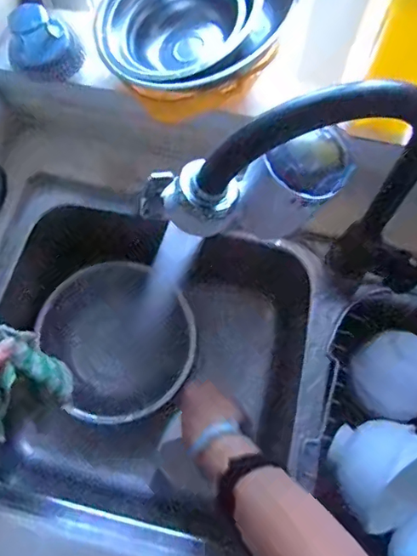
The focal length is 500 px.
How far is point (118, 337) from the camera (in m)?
0.70
